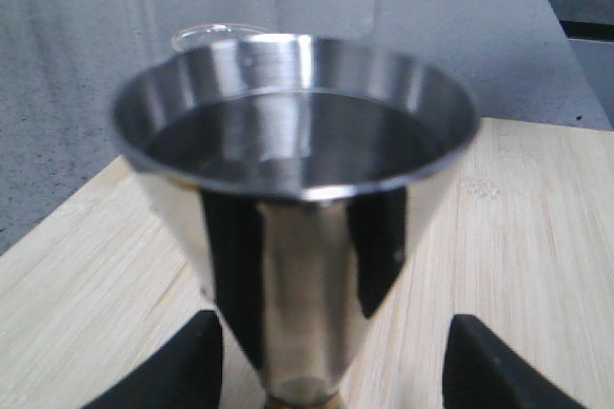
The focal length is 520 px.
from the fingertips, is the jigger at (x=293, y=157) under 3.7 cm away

nope

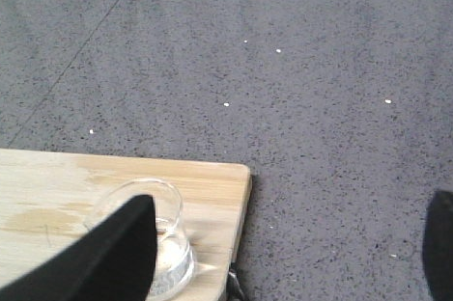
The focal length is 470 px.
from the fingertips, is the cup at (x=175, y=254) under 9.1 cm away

nope

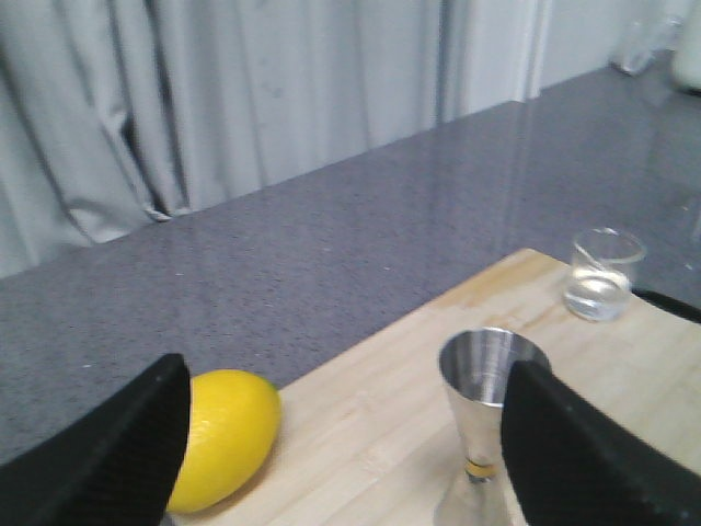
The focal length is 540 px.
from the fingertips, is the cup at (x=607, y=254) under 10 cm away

nope

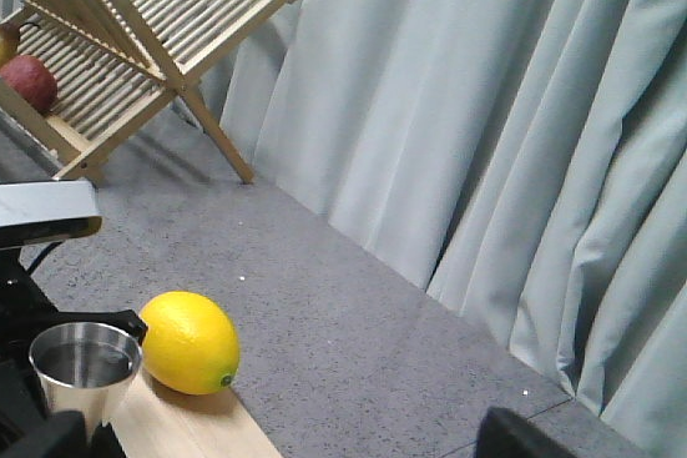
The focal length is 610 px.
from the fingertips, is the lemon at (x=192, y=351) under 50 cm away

yep

